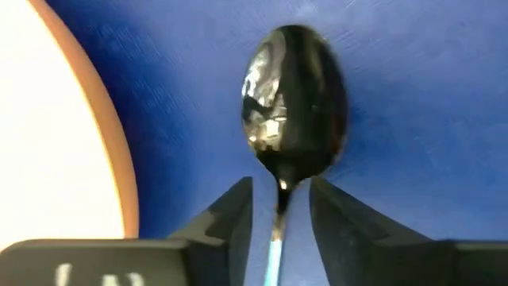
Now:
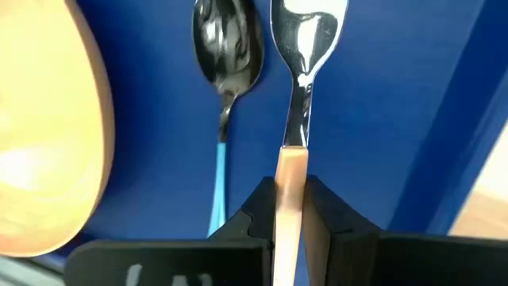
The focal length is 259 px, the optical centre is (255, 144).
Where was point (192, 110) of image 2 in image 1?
hidden
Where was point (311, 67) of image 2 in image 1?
moved
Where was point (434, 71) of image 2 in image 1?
out of view
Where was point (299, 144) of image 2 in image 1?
moved
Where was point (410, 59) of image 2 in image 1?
out of view
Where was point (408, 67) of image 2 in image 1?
out of view
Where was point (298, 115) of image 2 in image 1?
moved
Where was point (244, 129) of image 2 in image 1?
hidden
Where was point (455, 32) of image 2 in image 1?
out of view
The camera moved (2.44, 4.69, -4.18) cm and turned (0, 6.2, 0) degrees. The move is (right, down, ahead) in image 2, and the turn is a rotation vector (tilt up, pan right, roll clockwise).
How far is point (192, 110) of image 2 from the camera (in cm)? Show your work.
In image 1: hidden, so can't triangulate
Depth by eye ≈ 17.5 cm
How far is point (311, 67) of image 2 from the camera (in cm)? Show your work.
In image 1: it moved, so can't triangulate
Depth by eye ≈ 8.4 cm
